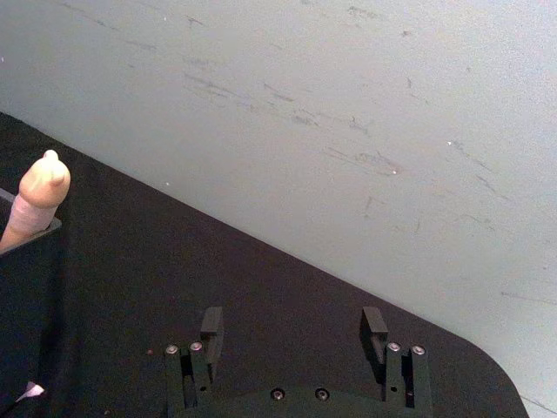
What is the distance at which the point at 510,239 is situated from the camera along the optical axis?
0.374 metres

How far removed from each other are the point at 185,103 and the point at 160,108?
0.038m

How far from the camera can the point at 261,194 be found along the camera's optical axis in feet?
1.439

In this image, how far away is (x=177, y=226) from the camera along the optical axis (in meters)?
0.413

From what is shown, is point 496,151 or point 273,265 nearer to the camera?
point 496,151

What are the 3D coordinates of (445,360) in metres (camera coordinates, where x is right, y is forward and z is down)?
(0.185, 0.372, 0.166)

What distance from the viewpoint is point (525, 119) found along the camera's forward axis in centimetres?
33.0

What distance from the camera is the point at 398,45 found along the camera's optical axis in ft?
1.107

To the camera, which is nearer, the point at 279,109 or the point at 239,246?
the point at 279,109

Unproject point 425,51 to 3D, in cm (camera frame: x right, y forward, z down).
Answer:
(14.5, 33.3, -15.4)

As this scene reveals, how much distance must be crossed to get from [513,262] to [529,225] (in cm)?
4.8

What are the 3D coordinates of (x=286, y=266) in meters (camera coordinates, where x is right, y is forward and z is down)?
(0.012, 0.421, 0.071)

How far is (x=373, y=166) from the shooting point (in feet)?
1.269

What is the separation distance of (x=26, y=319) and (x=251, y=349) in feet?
0.588

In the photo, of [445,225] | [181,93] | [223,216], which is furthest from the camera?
[223,216]

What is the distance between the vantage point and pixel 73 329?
0.258 metres

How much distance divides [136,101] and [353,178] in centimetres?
29.4

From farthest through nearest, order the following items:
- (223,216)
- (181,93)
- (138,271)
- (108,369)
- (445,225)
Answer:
(223,216) → (181,93) → (445,225) → (138,271) → (108,369)

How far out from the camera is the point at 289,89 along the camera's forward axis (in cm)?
38.3

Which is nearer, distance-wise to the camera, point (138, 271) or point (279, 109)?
point (138, 271)

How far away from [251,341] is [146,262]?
13.2 cm

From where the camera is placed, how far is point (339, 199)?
1.352ft

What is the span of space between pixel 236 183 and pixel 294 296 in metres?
0.162
